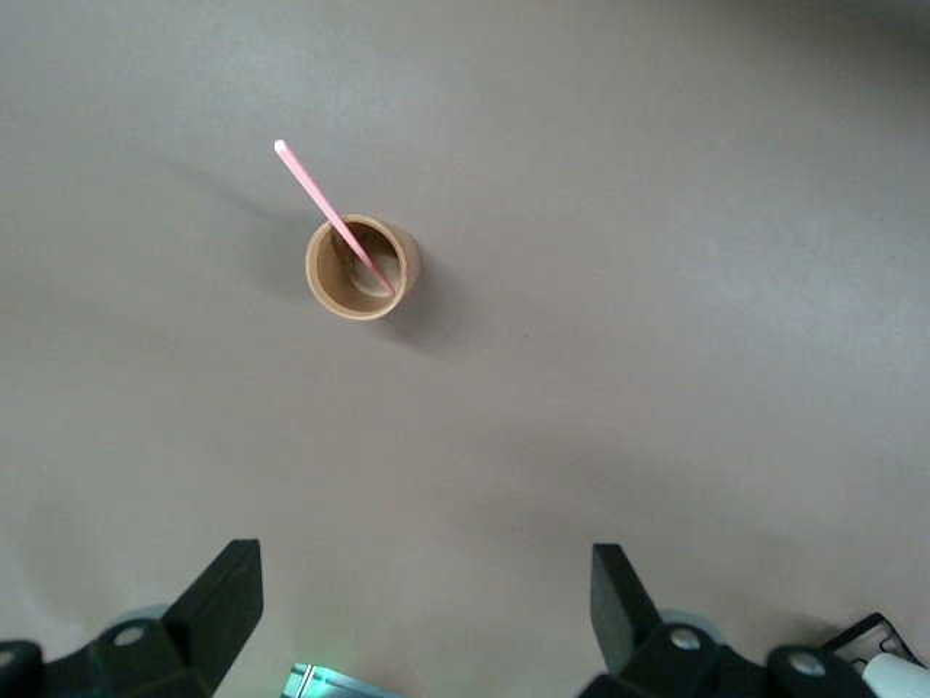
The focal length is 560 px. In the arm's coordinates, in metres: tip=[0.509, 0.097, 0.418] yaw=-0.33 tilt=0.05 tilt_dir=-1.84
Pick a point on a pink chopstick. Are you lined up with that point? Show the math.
Pink chopstick: at (282, 149)
Spot straight below the gripper: (452, 339)
Gap right in the image ≈ -0.099 m
Gap up in the image ≈ 0.152 m
Image right, in the arm's axes = (cos(yaw), sin(yaw)) = (cos(-0.33), sin(-0.33)) = (0.946, -0.324)
Image up, in the arm's axes = (-sin(yaw), cos(yaw)) = (0.324, 0.946)
Move = gap right × image right + gap up × image up = -0.099 × (0.946, -0.324) + 0.152 × (0.324, 0.946) = (-0.044, 0.176) m
New position = tip + move = (0.509, 0.097) + (-0.044, 0.176) = (0.465, 0.273) m
Length of the move = √((-0.044)² + 0.176²) = 0.181 m
Lined up (within 0.02 m)? 0.181 ≥ 0.02, so no
